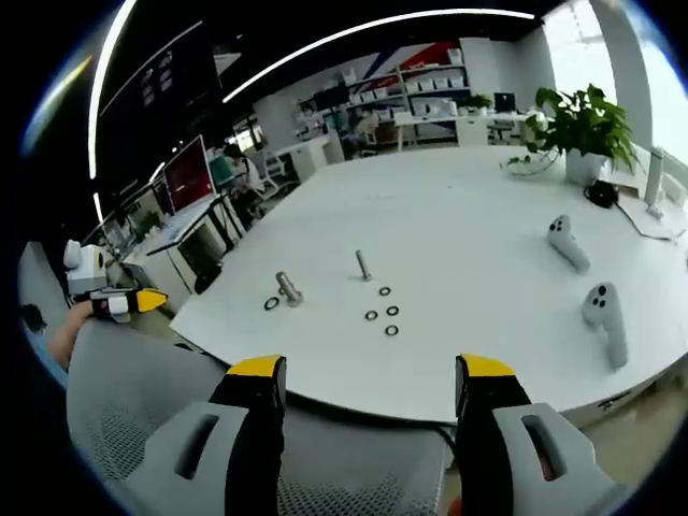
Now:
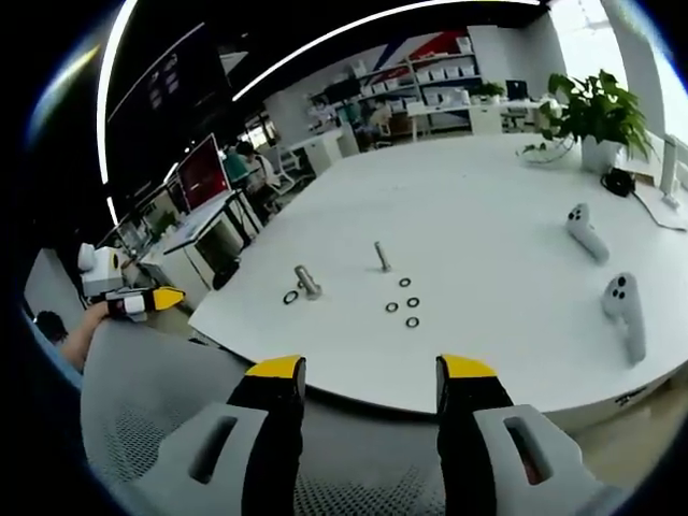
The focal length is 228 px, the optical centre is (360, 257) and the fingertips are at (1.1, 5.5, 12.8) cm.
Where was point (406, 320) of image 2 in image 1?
[385, 328]
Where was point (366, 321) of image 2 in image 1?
[345, 329]
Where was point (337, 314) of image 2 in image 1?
[317, 321]
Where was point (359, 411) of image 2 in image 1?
[340, 417]
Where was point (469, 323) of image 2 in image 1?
[448, 331]
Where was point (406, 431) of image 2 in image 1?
[387, 437]
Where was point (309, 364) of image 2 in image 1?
[290, 370]
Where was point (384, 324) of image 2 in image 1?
[363, 332]
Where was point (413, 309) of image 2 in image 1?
[392, 317]
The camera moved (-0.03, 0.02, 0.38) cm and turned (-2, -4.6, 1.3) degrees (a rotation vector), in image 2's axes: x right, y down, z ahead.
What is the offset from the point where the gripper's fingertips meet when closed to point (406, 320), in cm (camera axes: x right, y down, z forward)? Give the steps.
Same point in image 1: (385, 328)
Lens distortion: small
Without the rotation = (385, 328) rotated by (2, 4.6, -1.3) degrees = (405, 319)
Parallax in x = 405 - 406 = -1 px, too small to triangulate
Depth: about 31.0 cm
Right of the camera: about 6.5 cm
Down from the camera: about 8.9 cm
From the fingertips = (right, down, depth) - fingertips = (6.5, 8.9, 31.0) - (1.1, 5.5, 12.8) = (5.4, 3.4, 18.2) cm
Would closing now pinch that exact spot? no
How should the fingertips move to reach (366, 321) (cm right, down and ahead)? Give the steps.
Same point in image 1: (345, 329)
Lens distortion: small
Without the rotation = (345, 329) rotated by (2, 4.6, -1.3) degrees = (365, 320)
Parallax in x = 365 - 366 = -1 px, too small to triangulate
Depth: about 33.3 cm
Right of the camera: about 0.8 cm
Down from the camera: about 9.7 cm
From the fingertips = (right, down, depth) - fingertips = (0.8, 9.7, 33.3) - (1.1, 5.5, 12.8) = (-0.3, 4.2, 20.5) cm
Would closing now pinch that exact spot? no
